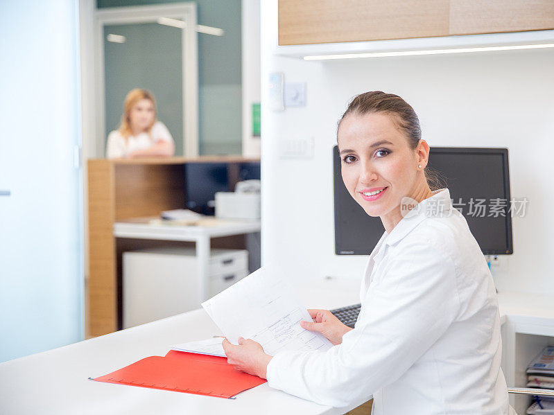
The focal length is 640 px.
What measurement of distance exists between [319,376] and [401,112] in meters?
0.55

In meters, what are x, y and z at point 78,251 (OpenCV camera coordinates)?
(-0.98, 0.22, 3.19)

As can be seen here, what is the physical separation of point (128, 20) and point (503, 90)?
530 centimetres

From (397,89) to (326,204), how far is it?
54 centimetres

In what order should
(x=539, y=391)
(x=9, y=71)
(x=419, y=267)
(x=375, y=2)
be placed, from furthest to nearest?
(x=9, y=71) → (x=375, y=2) → (x=539, y=391) → (x=419, y=267)

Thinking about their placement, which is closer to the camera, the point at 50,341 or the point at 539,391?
the point at 539,391

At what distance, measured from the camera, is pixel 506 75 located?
2.39 m

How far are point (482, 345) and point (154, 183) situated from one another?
12.1 ft

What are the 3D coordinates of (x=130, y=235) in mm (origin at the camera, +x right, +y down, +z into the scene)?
(-953, 184, 4179)

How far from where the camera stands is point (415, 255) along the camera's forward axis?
1.16 meters

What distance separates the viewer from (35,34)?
10.1 ft

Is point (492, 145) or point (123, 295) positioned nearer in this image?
point (492, 145)

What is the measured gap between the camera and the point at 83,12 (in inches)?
265

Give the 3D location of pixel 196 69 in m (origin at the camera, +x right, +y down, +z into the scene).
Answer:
(-0.82, -1.41, 6.57)

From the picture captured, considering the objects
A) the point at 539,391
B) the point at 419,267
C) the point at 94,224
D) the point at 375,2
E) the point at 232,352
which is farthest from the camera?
the point at 94,224

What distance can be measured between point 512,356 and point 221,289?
2411mm

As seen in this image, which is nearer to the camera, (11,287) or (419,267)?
(419,267)

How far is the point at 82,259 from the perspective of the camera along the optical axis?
3197 millimetres

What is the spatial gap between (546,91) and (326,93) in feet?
2.73

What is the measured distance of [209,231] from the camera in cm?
402

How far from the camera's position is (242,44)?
6344 millimetres

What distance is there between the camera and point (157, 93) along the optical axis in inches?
265

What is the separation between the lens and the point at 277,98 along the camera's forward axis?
270 cm
